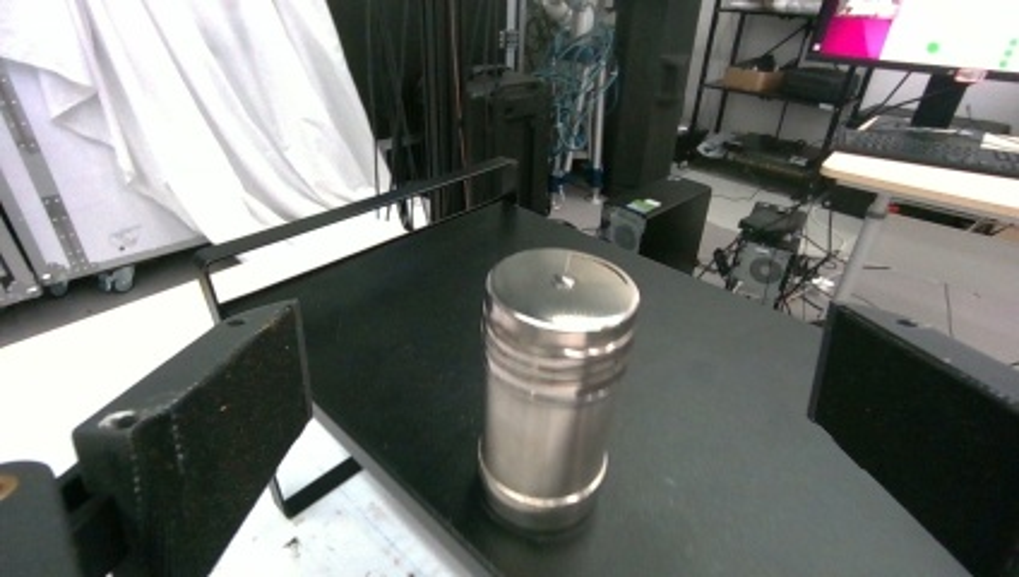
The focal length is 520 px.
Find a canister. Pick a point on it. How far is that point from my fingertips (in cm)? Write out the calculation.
Where the fingertips would meet: pixel (550, 317), depth ≈ 11.2 cm
Canister: pixel (558, 388), depth ≈ 13.2 cm
Forward = object depth − fingertip depth = 13.2 − 11.2 = 2.0 cm
Right of the fingertips ≈ 0.4 cm
Down from the fingertips ≈ 1.9 cm
Straight-line distance = √(forward² + right² + down²) = √(2.0² + 0.4² + 1.9²) = 2.8 cm
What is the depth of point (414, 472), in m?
0.181
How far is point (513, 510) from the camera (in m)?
0.160
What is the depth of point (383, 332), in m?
0.247
